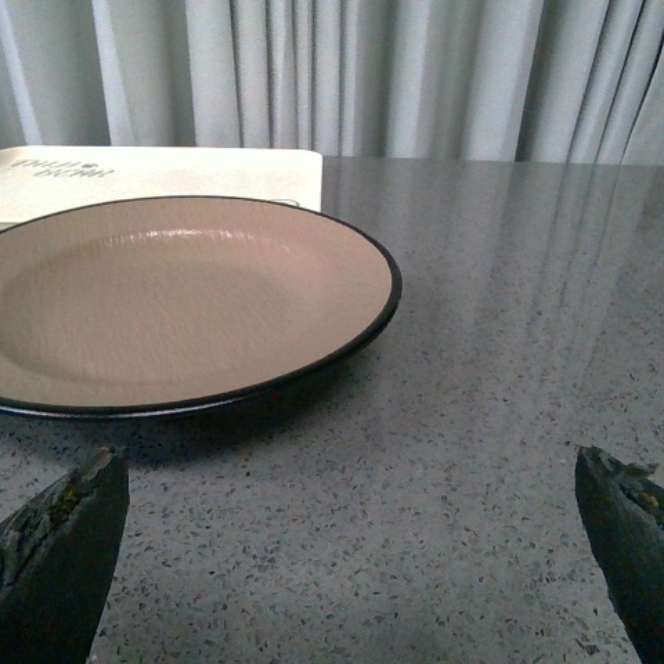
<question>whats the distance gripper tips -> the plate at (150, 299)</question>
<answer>0.227 meters.</answer>
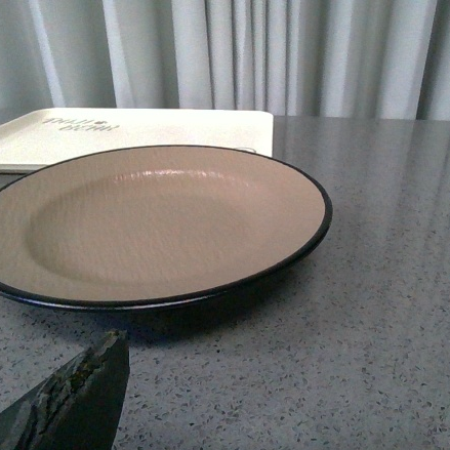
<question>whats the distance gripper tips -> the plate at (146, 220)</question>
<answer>0.228 meters.</answer>
